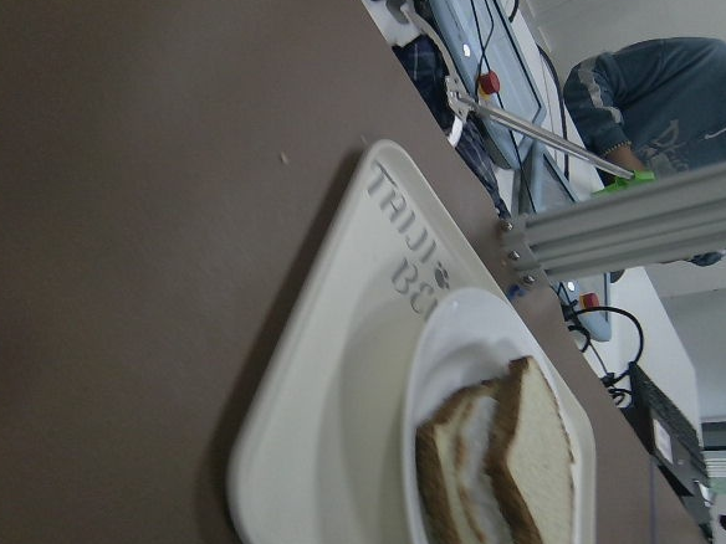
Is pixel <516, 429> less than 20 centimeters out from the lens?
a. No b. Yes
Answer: a. No
